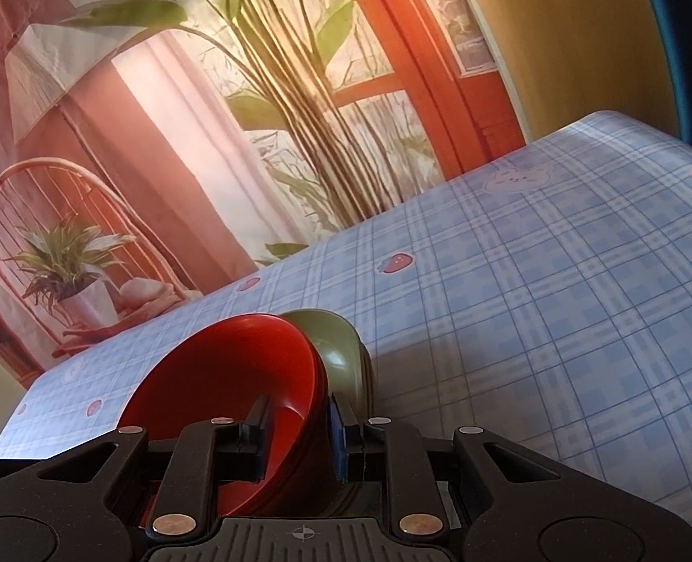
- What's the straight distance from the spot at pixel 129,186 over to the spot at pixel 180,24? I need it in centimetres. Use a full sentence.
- As the crow flies, the spot at pixel 129,186 to the spot at pixel 180,24 is 23.5 cm.
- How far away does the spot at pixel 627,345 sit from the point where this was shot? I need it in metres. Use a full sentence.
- The distance from the camera to the spot at pixel 627,345 is 0.174 m.
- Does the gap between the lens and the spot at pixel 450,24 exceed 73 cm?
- Nope
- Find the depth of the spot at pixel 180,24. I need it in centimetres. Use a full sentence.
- The spot at pixel 180,24 appears at a camera distance of 38.7 cm.
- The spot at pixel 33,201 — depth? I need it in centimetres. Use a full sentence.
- The spot at pixel 33,201 lies at roughly 52.7 cm from the camera.
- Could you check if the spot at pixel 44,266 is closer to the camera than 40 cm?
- Nope
